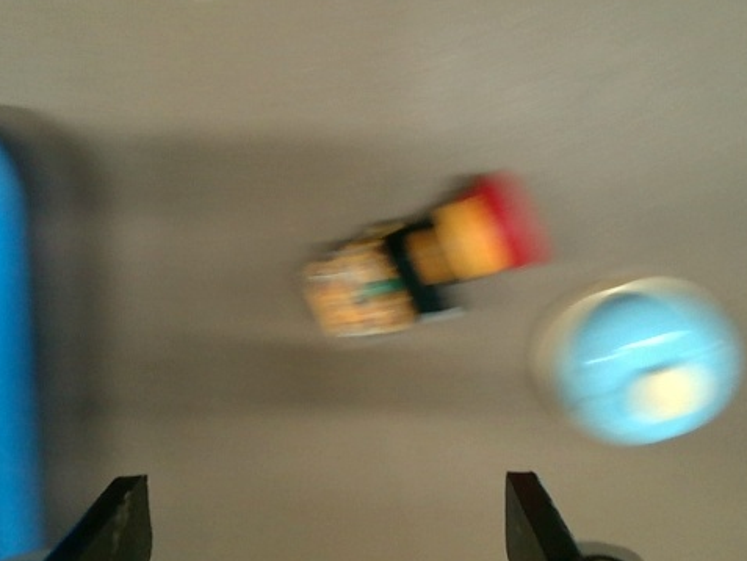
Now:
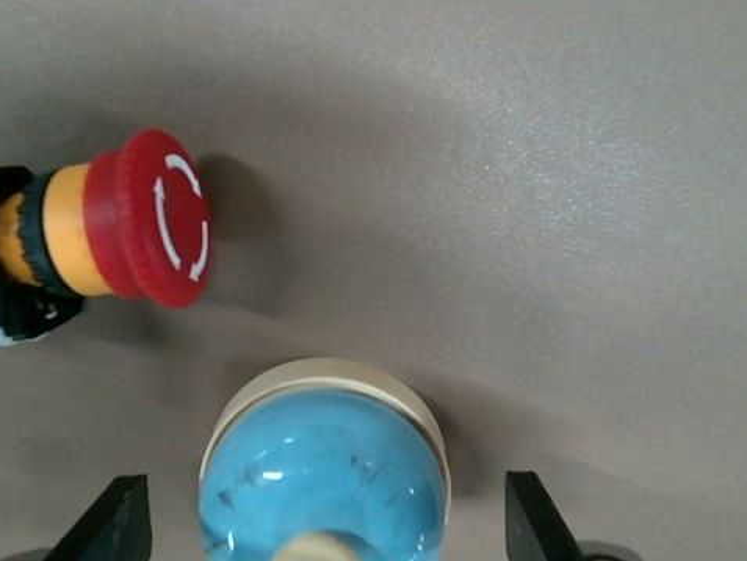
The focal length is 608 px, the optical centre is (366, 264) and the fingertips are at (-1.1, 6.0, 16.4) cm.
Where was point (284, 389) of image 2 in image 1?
[595, 300]
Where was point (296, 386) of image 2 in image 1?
[602, 296]
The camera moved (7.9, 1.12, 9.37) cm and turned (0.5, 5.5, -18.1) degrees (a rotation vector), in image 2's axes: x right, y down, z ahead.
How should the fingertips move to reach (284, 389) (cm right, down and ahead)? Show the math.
Same point in image 1: (595, 300)
Lens distortion: small
Corrected for the turn = (595, 300) rotated by (-0.5, -5.5, 18.1) degrees = (509, 363)
Shift in x = 509 - 284 = 225 px
Pixels from centre = 509 - 366 = 143 px
Depth = (focal length * move right - pixels from centre * move ahead) / shift = (608 * 7.9 - 143 * 9.37) / 225 = (4803.2 - 1339.91) / 225 = 3463.29 / 225 = 15.4 cm
Right of the camera = (x - centre x) * depth / focal length = (284 - 366) * 15.4 / 608 = -2.1 cm
Down from the camera = (y - centre y) * depth / focal length = (389 - 264) * 15.4 / 608 = 3.2 cm
Offset = (right, down, depth) - fingertips = (-2.1, 3.2, 15.4) - (-1.1, 6.0, 16.4) = (-1.0, -2.8, -1.0) cm
Between the fingers? no
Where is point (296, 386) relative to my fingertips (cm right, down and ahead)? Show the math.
Same point in image 1: (602, 296)
Lens distortion: small
Corrected for the turn = (602, 296) rotated by (-0.5, -5.5, 18.1) degrees = (517, 361)
Shift in x = 517 - 296 = 221 px
Pixels from centre = 517 - 366 = 151 px
Depth = (focal length * move right - pixels from centre * move ahead) / shift = (608 * 7.9 - 151 * 9.37) / 221 = (4803.2 - 1414.87) / 221 = 3388.33 / 221 = 15.3 cm
Right of the camera = (x - centre x) * depth / focal length = (296 - 366) * 15.3 / 608 = -1.8 cm
Down from the camera = (y - centre y) * depth / focal length = (386 - 264) * 15.3 / 608 = 3.1 cm
Offset = (right, down, depth) - fingertips = (-1.8, 3.1, 15.3) - (-1.1, 6.0, 16.4) = (-0.7, -2.9, -1.1) cm
Between the fingers? no
